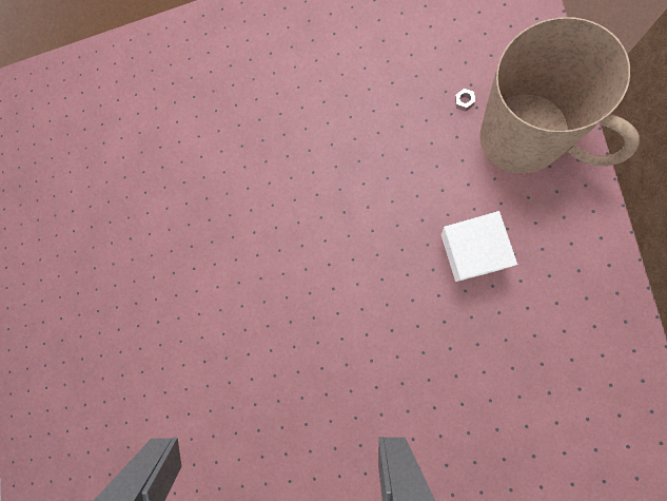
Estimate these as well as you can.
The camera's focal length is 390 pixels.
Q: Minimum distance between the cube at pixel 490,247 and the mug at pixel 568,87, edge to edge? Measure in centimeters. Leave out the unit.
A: 5.6
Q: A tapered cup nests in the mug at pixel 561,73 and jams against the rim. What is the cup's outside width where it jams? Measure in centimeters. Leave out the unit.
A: 9.4
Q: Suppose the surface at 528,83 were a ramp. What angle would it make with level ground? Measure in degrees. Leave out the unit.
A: 87
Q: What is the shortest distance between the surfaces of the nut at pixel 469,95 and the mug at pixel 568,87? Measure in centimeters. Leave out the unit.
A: 1.8
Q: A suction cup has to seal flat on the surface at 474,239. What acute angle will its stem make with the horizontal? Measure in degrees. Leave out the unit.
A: 90
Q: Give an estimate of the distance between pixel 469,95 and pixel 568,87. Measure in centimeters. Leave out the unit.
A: 9.6
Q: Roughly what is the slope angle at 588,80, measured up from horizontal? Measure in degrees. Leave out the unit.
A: 88
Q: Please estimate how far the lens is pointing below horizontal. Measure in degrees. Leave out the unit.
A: 76
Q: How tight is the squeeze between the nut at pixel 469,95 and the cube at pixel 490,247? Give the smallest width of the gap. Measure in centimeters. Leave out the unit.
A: 12.8
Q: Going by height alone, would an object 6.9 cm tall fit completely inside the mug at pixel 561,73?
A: yes
